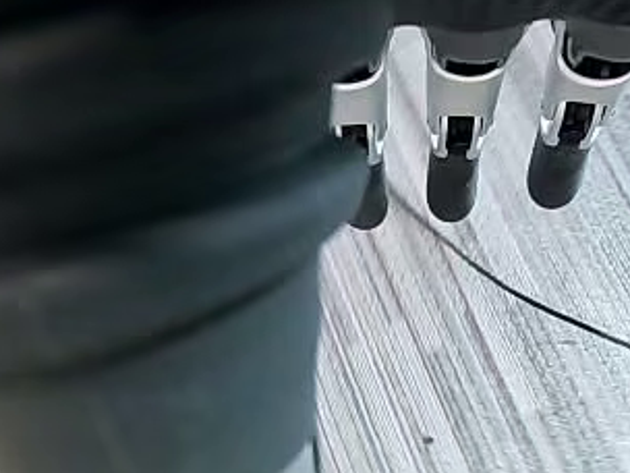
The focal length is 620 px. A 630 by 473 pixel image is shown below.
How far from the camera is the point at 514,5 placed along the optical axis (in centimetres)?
8.1

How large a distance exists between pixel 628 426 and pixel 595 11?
0.539 meters

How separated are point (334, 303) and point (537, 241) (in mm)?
230

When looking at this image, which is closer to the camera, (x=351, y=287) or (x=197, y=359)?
(x=197, y=359)

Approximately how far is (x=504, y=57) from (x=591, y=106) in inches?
0.94

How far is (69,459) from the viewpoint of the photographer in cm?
5.9

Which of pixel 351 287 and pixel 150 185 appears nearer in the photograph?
pixel 150 185

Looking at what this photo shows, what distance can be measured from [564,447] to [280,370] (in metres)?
0.565

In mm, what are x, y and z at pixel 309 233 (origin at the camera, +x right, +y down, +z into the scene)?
(0, 0, 63)

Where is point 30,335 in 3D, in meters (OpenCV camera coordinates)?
(-0.023, 0.008, 0.054)

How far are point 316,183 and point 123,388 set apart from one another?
2.5 centimetres

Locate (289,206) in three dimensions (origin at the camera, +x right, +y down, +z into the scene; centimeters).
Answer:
(-0.2, -0.3, 6.0)

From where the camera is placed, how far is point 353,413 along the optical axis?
25.83 inches

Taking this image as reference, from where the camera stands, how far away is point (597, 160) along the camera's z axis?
0.575m

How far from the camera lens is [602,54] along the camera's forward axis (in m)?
0.114

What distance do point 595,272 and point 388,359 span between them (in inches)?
8.91

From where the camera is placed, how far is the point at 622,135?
1.864 ft

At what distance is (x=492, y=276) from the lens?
1.991ft

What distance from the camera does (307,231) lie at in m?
0.063

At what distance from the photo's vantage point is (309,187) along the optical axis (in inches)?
2.41
